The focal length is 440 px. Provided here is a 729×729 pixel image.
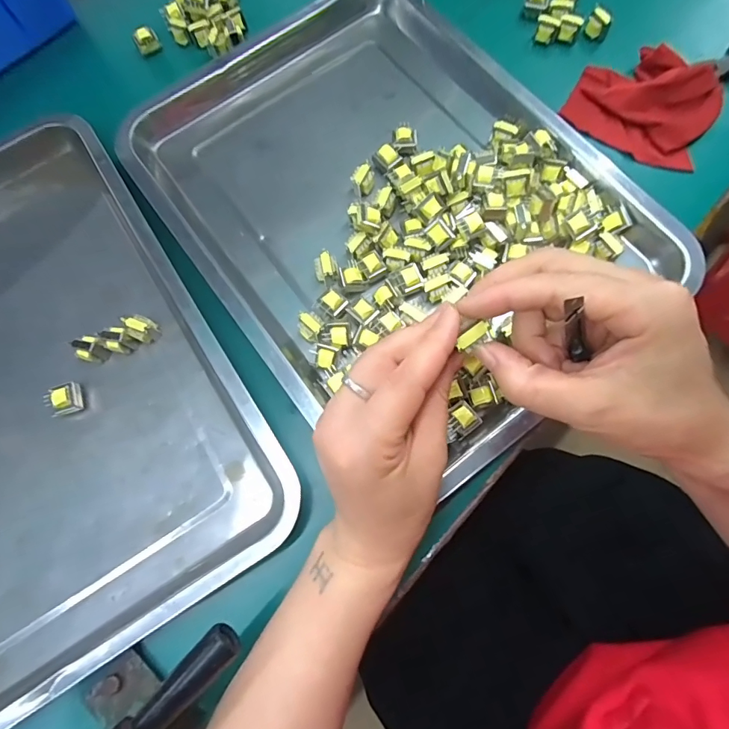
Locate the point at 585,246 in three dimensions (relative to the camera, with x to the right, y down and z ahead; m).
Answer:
(0.158, -0.084, 0.318)

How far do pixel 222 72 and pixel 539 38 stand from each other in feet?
0.900

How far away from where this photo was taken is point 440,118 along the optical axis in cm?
37.2

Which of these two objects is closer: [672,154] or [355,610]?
[355,610]

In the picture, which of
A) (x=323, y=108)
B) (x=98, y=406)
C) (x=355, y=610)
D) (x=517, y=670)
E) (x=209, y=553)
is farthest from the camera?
(x=517, y=670)

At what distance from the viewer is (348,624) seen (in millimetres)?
221

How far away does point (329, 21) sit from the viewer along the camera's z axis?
0.391 metres

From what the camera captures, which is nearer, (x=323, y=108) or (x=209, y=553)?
(x=209, y=553)

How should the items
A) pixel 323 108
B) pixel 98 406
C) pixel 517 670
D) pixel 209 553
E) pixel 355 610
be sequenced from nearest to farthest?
1. pixel 355 610
2. pixel 209 553
3. pixel 98 406
4. pixel 323 108
5. pixel 517 670

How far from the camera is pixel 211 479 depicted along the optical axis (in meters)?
0.303

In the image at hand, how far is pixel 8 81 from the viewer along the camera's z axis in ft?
1.464

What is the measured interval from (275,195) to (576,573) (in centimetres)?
47.2

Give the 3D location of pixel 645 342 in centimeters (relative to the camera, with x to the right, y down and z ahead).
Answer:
(11.5, -0.9, 18.1)

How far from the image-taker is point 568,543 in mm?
471

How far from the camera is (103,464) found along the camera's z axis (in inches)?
12.28

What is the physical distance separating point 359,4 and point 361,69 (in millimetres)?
56

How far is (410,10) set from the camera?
385 mm

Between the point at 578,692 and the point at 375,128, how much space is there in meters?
0.427

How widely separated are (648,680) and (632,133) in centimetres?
37.7

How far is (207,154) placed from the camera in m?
0.372

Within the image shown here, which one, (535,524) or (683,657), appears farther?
(535,524)

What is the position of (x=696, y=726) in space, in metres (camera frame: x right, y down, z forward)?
(0.146, 0.159, 0.194)

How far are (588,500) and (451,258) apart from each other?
310 millimetres
